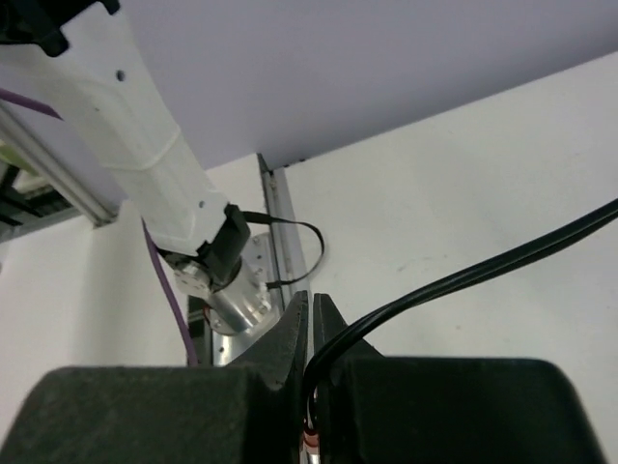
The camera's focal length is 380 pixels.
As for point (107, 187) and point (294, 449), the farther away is point (107, 187).
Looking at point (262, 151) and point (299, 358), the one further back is point (262, 151).
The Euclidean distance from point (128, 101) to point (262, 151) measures 424 mm.
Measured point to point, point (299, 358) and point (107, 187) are 671 mm apart.
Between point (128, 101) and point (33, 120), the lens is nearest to point (128, 101).
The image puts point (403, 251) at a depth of 471 mm.
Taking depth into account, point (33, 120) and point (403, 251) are 541 mm apart.
